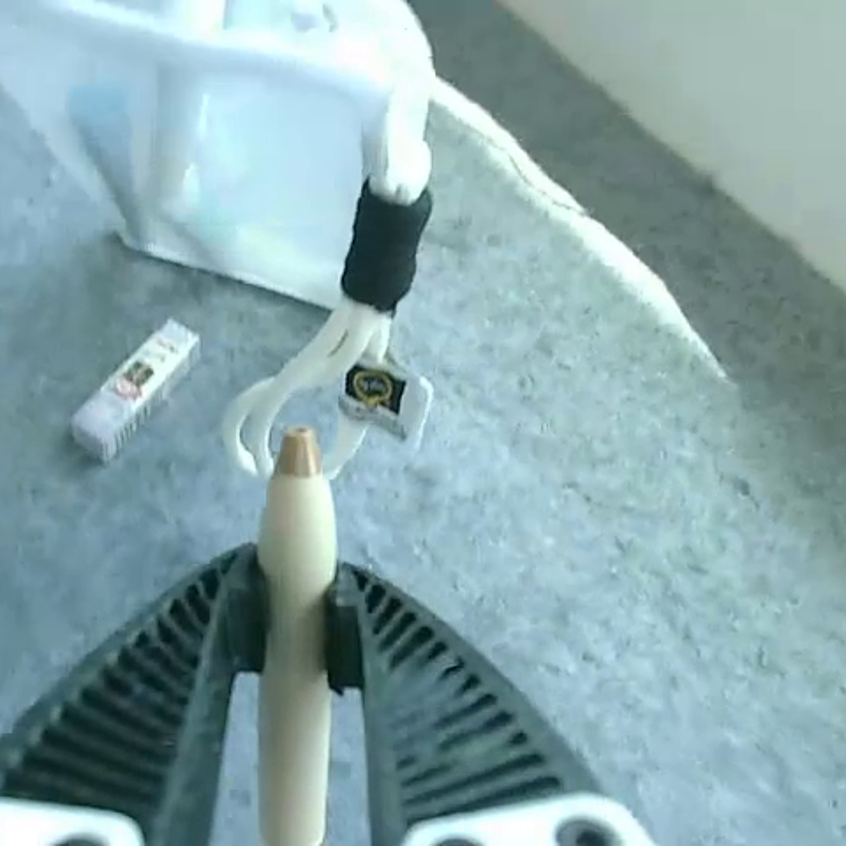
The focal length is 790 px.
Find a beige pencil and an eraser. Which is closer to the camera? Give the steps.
Beige pencil: pixel (291, 598), depth ≈ 12.1 cm
Eraser: pixel (133, 386), depth ≈ 28.6 cm
Comparison: 12.1 < 28.6
Closer to the camera: beige pencil
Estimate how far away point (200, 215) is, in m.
0.34
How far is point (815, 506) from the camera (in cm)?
33.1
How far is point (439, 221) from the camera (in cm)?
38.0
